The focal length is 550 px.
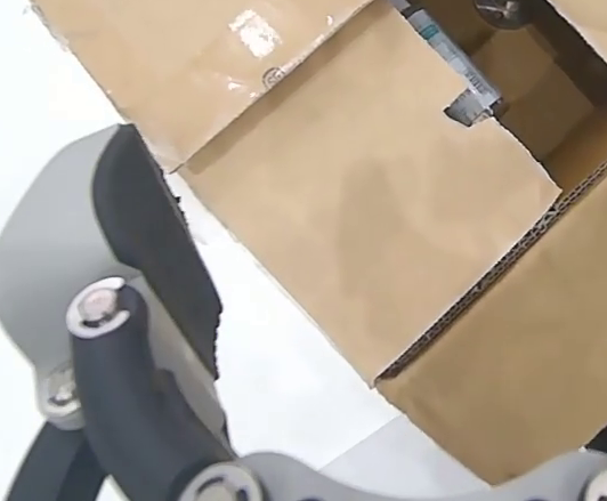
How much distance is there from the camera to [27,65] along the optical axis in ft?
1.433

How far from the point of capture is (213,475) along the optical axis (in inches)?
2.71

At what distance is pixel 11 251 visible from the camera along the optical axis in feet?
0.309

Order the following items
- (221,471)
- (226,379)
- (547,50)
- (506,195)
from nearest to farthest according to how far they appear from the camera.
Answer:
(221,471) < (506,195) < (547,50) < (226,379)

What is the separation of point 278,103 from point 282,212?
48mm

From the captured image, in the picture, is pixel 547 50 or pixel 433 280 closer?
pixel 433 280

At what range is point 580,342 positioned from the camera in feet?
0.767

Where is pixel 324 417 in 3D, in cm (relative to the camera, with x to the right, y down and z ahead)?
(1.7, 11.6, 41.5)

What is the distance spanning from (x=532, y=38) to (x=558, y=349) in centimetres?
24.2

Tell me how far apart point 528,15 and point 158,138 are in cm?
27.3

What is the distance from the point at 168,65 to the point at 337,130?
80mm

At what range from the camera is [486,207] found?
0.756 ft

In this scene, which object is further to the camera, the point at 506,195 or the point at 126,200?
the point at 506,195

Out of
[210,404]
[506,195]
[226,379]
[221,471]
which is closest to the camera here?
[221,471]

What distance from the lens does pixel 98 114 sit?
431 millimetres

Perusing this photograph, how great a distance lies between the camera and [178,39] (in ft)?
0.804

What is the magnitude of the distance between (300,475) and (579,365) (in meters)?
0.209

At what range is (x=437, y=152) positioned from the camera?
0.758 feet

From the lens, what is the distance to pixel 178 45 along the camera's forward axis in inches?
9.66

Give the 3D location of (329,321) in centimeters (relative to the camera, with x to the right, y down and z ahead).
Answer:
(1.1, 3.0, 24.6)

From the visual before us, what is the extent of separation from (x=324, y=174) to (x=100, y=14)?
0.124 meters

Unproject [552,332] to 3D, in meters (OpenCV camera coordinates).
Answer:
(0.108, 0.038, 0.233)

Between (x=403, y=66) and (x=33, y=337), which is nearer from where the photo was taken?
(x=33, y=337)
